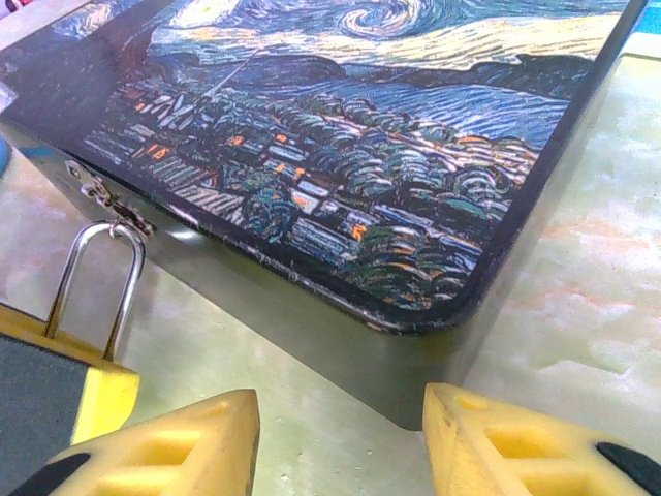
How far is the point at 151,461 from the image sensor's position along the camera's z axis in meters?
0.07

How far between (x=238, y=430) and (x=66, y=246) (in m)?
0.20

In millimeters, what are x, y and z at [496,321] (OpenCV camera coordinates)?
(64, 29, 156)

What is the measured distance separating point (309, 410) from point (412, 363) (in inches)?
2.97

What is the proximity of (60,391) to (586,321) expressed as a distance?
0.18 m

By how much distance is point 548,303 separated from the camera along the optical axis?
15.7 cm

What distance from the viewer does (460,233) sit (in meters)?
0.08

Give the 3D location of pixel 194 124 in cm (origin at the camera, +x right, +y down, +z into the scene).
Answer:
(-4.3, -3.8, 12.3)

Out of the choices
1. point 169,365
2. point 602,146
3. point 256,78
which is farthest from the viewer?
point 602,146

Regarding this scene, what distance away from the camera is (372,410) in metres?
0.14

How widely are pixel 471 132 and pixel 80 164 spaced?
118 mm

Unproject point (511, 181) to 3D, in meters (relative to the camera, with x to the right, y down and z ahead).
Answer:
(0.039, -0.015, 0.089)

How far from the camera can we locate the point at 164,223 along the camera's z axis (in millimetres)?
118

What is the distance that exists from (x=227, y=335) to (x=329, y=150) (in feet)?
0.34

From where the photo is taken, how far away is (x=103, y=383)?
0.396ft

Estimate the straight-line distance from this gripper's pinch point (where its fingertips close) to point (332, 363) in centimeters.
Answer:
3.5

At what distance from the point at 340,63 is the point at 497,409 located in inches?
4.24

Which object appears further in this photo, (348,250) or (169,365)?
(169,365)

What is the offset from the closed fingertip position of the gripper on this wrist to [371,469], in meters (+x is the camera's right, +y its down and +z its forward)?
(0.011, 0.038, 0.041)

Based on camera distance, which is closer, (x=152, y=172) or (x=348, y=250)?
(x=348, y=250)

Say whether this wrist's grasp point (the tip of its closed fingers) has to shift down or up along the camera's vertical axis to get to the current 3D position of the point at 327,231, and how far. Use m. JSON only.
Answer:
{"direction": "up", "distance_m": 0.040}

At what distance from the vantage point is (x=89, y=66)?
0.16 metres

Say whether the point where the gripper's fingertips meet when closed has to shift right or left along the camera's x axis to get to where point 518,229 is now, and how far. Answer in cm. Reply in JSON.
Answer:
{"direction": "right", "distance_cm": 3.6}

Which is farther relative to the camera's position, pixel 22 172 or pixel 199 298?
pixel 22 172

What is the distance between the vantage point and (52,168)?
160 mm

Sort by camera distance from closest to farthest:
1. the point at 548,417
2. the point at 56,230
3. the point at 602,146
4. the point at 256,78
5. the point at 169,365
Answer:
the point at 548,417
the point at 256,78
the point at 169,365
the point at 602,146
the point at 56,230

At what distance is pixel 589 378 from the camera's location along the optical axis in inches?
5.45
